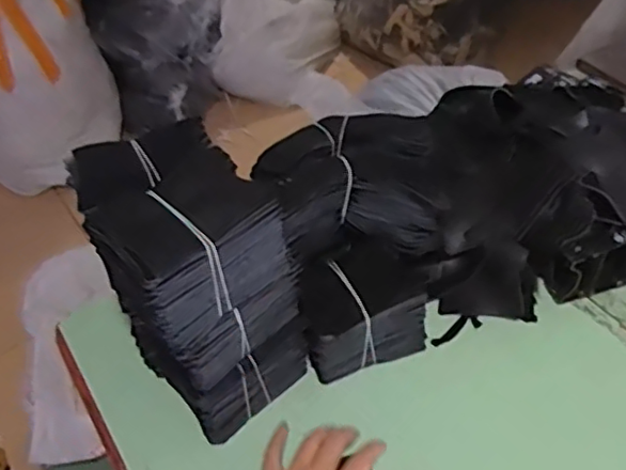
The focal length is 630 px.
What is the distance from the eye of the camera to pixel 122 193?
50.5 centimetres

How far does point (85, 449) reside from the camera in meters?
1.129

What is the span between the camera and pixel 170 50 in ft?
6.515

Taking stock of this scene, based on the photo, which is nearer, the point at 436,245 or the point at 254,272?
the point at 254,272

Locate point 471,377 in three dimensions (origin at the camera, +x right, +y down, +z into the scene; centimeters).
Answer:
(17.0, 15.3, 67.8)

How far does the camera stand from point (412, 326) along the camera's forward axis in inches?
26.09

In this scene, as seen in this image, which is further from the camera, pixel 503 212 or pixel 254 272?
pixel 503 212

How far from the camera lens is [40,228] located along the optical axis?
185.5 cm

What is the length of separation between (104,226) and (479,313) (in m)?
0.433

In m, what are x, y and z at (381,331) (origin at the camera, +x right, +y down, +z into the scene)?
(0.070, 0.098, 0.639)

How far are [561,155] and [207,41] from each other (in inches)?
63.05

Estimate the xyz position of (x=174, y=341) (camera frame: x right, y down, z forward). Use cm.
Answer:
(-10.7, 8.3, 49.2)

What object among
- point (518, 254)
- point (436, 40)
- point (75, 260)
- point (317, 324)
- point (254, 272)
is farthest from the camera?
point (436, 40)

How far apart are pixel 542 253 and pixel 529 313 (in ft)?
0.237

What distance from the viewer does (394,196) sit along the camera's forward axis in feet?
2.197

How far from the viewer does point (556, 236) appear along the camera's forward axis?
0.687 m

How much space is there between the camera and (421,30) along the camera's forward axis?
2216 millimetres

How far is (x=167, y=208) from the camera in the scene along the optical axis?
0.475 metres

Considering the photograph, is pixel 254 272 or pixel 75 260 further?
pixel 75 260

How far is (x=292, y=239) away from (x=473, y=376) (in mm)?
244

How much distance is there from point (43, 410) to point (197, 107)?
52.21 inches

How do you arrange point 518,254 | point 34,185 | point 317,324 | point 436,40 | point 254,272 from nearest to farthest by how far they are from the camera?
point 254,272
point 317,324
point 518,254
point 34,185
point 436,40

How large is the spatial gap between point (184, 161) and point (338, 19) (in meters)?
2.099
